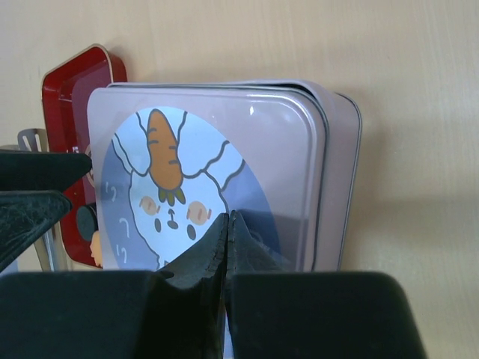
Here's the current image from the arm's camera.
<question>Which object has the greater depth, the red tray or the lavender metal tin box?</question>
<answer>The red tray.</answer>
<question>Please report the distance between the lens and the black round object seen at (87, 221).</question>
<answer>13.6in.</answer>
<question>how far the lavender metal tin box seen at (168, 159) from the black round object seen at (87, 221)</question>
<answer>9.2in.</answer>
